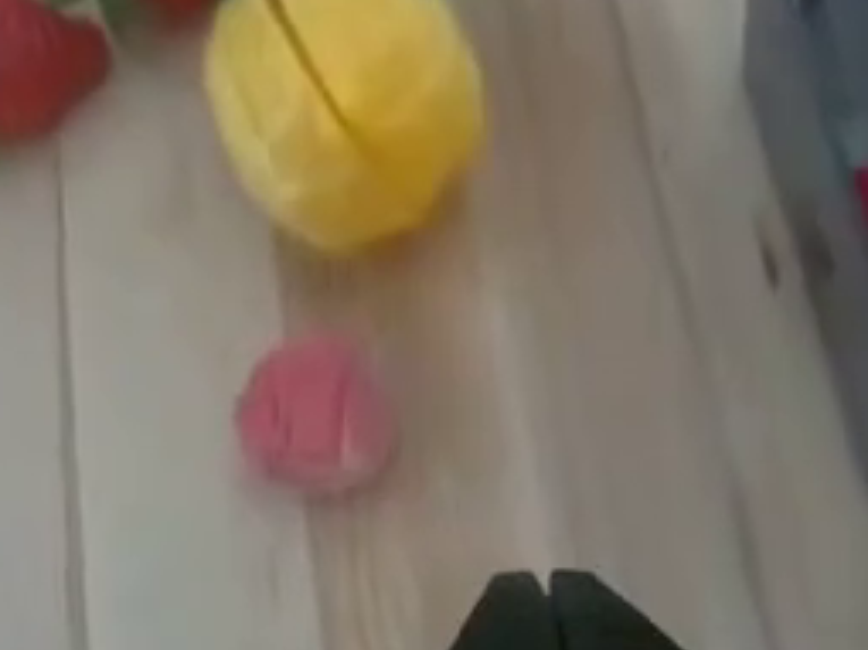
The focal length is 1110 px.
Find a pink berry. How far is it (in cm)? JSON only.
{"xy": [314, 416], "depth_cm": 18.9}
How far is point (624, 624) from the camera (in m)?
0.092
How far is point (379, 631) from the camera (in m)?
0.199
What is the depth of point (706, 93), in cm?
22.0
